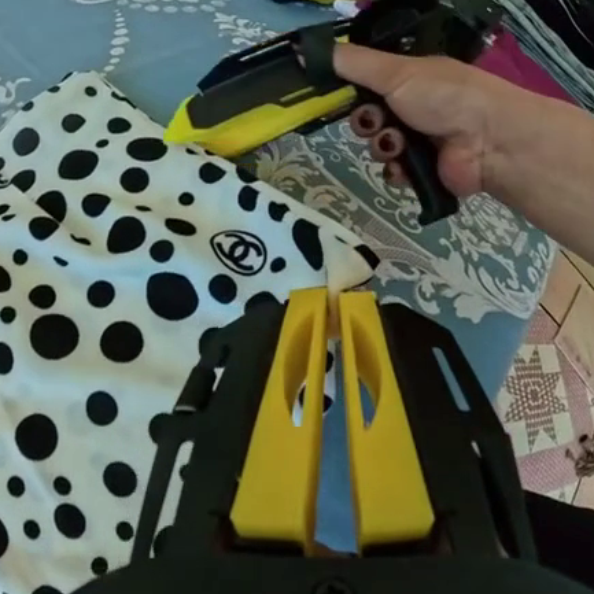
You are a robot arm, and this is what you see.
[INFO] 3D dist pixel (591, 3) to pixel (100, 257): 74.0 centimeters
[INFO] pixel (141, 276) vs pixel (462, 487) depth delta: 14.9 centimeters
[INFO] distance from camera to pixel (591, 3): 38.9 centimeters
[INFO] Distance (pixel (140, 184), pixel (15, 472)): 18.1 centimeters
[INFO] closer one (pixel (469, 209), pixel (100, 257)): Pixel (100, 257)
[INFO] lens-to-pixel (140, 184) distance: 23.1 centimeters
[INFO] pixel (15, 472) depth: 15.7 centimeters
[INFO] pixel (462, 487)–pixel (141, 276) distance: 19.7 centimeters
